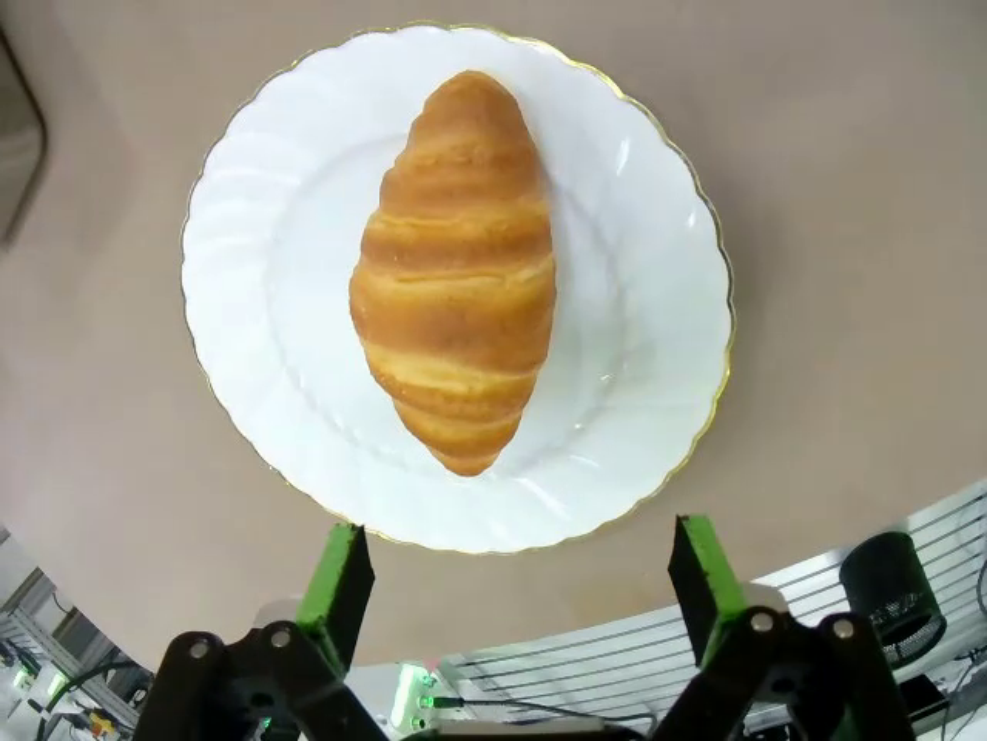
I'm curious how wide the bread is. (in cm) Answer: Roughly 6.3 cm.
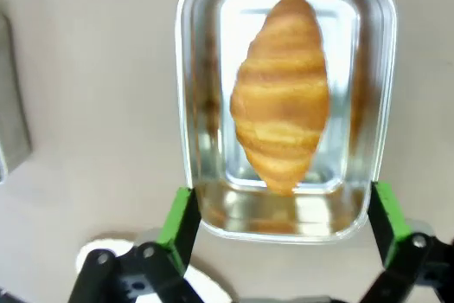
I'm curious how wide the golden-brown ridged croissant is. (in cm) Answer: Roughly 6.3 cm.
